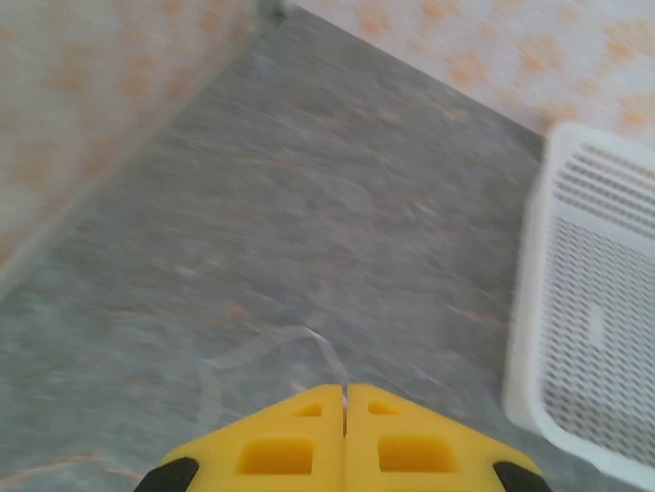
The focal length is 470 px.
Check which of point x=340, y=329 and point x=226, y=72 is farther from the camera.
Point x=226, y=72

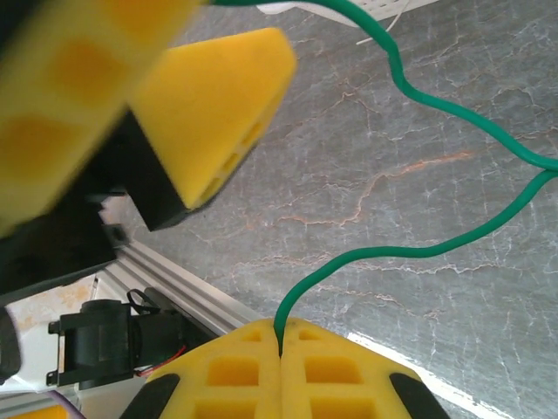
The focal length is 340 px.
Check which of point x=543, y=346 and point x=156, y=404 is farther from the camera.
Point x=543, y=346

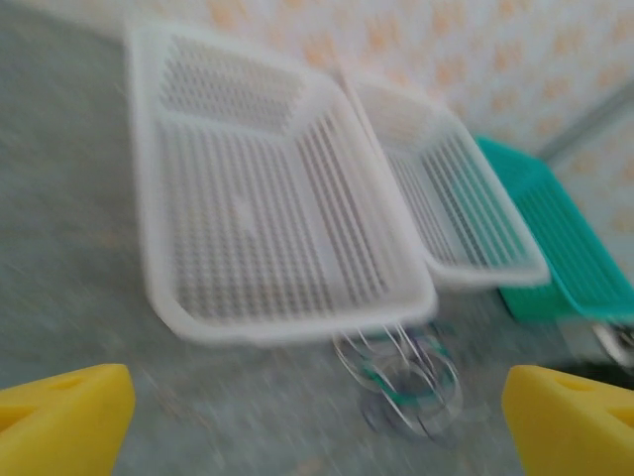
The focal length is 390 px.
Check which of point x=326, y=415 and point x=370, y=151 is farther from the camera.
Point x=370, y=151

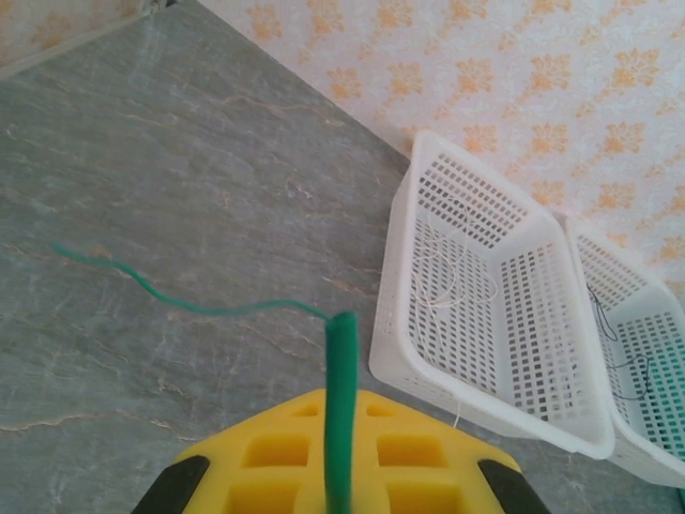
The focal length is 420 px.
Check which of point x=608, y=194 and point x=571, y=431 is farther from the camera.
Point x=608, y=194

